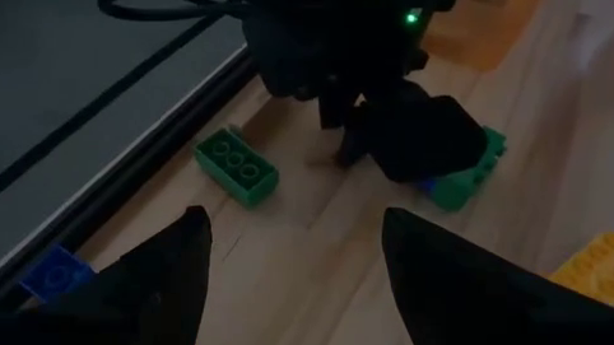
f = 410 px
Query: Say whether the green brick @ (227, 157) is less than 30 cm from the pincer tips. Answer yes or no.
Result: Yes.
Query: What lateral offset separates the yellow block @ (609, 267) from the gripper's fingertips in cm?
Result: Right 20.0 cm.
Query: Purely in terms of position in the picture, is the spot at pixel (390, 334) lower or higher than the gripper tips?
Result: Lower.
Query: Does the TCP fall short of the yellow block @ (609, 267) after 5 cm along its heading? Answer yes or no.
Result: Yes.
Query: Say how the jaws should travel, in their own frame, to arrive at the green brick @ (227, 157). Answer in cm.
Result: Left 4.0 cm, then down 5.2 cm, then forward 20.4 cm.
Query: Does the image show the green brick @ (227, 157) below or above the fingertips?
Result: Above.
